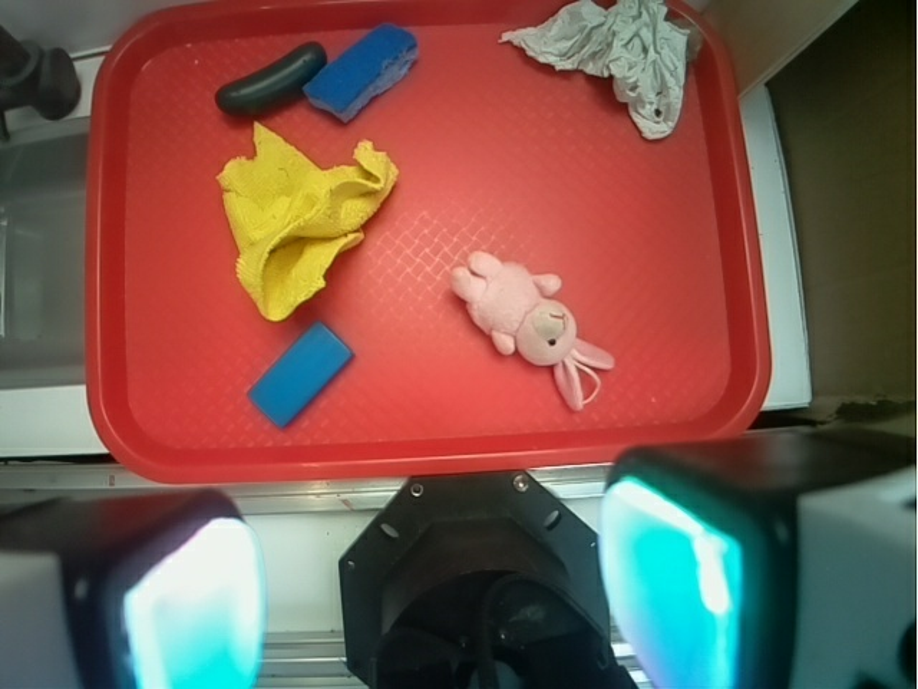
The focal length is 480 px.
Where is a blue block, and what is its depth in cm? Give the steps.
Pixel: (299, 373)
Edges: (263, 414), (337, 336)
Span in pixels = sqrt((337 - 263)**2 + (414 - 336)**2) = 108 px
True span ~ 6.5 cm
Depth = focal length * true span / span in pixels = 480 * 6.5 / 108 = 28.9 cm
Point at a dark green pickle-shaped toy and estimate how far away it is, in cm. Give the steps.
Pixel: (270, 78)
Edges: (222, 111), (325, 57)
Span in pixels = sqrt((325 - 222)**2 + (111 - 57)**2) = 116 px
True span ~ 7.3 cm
Depth = focal length * true span / span in pixels = 480 * 7.3 / 116 = 30.2 cm
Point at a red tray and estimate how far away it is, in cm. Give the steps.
Pixel: (574, 429)
Edges: (88, 241), (756, 241)
Span in pixels = 756 - 88 = 668 px
True span ~ 41.6 cm
Depth = focal length * true span / span in pixels = 480 * 41.6 / 668 = 29.9 cm
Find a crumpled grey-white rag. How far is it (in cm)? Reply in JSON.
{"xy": [608, 42], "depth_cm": 28.3}
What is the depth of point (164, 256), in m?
0.293
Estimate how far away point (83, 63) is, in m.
0.304
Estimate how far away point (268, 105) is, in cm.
29.1
